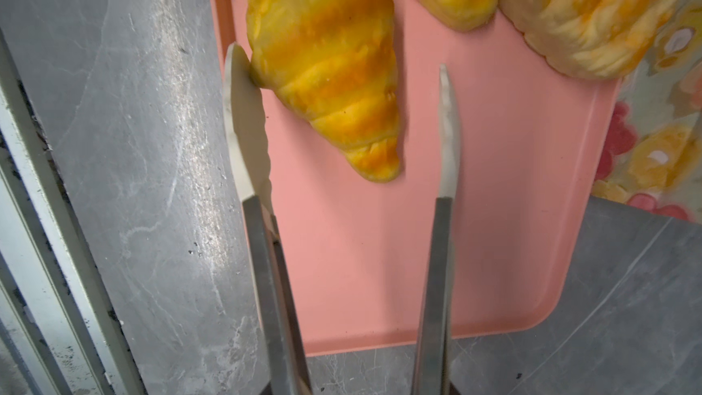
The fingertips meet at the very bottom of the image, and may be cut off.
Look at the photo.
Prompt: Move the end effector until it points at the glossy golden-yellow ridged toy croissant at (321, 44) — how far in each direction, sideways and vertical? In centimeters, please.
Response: 2 centimeters left and 10 centimeters up, then it's aligned.

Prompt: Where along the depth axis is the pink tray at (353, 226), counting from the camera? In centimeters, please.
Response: Depth: 21 centimeters.

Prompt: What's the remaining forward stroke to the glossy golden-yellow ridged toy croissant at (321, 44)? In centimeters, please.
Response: Around 9 centimeters forward.

